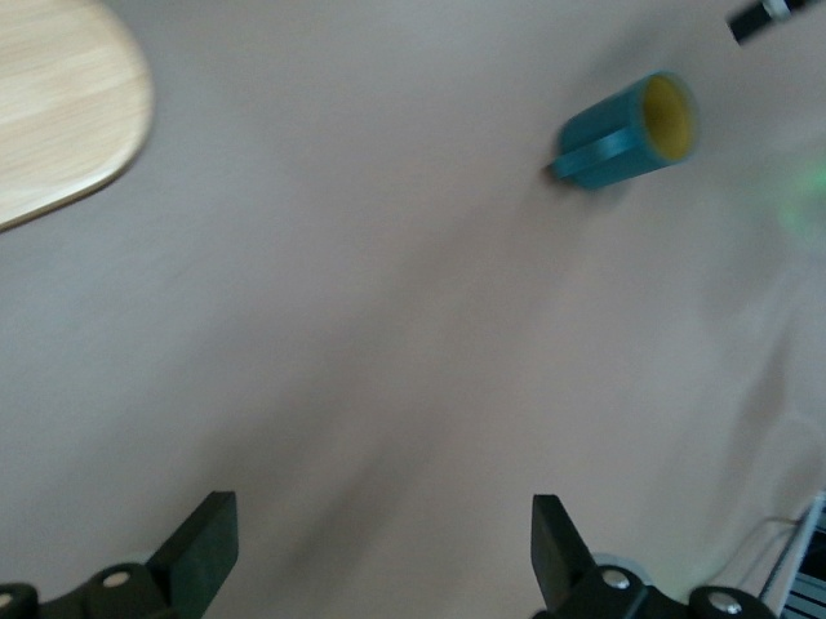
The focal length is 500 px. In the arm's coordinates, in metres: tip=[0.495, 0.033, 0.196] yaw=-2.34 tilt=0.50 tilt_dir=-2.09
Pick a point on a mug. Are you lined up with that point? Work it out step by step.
Mug: pixel (640, 129)
Where the gripper would land: (268, 416)
Error right in the image: about 0.289 m
Error up in the image: about 0.221 m
Image right, in the arm's axes = (cos(yaw), sin(yaw)) = (cos(-2.34), sin(-2.34)) = (-0.696, -0.718)
Image up, in the arm's axes = (-sin(yaw), cos(yaw)) = (0.718, -0.696)
Move = error right * image right + error up * image up = 0.289 * (-0.696, -0.718) + 0.221 * (0.718, -0.696) = (-0.042, -0.361) m
Goal = tip + move = (0.495, 0.033) + (-0.042, -0.361) = (0.453, -0.328) m
Distance to move = sqrt((-0.042)^2 + (-0.361)^2) = 0.363 m
Lined up (within 0.02 m)? 0.363 >= 0.02, so no
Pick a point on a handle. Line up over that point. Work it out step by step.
Handle: pixel (609, 147)
Where the gripper would land: (268, 416)
Error right in the image: about 0.281 m
Error up in the image: about 0.213 m
Image right, in the arm's axes = (cos(yaw), sin(yaw)) = (cos(-2.34), sin(-2.34)) = (-0.696, -0.718)
Image up, in the arm's axes = (-sin(yaw), cos(yaw)) = (0.718, -0.696)
Move = error right * image right + error up * image up = 0.281 * (-0.696, -0.718) + 0.213 * (0.718, -0.696) = (-0.043, -0.350) m
Goal = tip + move = (0.495, 0.033) + (-0.043, -0.350) = (0.452, -0.317) m
Distance to move = sqrt((-0.043)^2 + (-0.350)^2) = 0.353 m
Lined up to begin with (within 0.02 m)? 0.353 >= 0.02, so no
